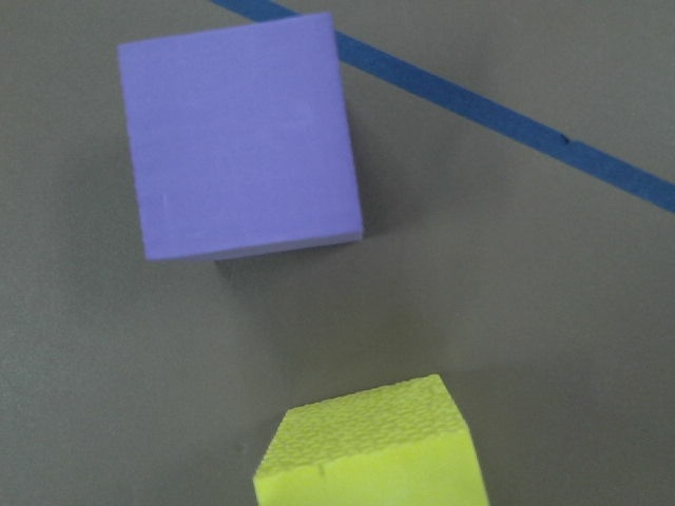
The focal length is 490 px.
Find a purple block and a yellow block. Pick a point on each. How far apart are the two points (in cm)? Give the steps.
Purple block: at (237, 136), depth ≈ 13.1 cm
Yellow block: at (369, 453), depth ≈ 12.1 cm
Offset in the image plane ≈ 8.8 cm
Depth offset = 13.1 − 12.1 = 1.0 cm
Total distance = √(offset in the image plane² + depth offset²) = √(8.8² + 1.0²) = 8.9 cm
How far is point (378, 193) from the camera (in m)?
0.19
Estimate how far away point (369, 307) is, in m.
0.20
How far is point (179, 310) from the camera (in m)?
0.20
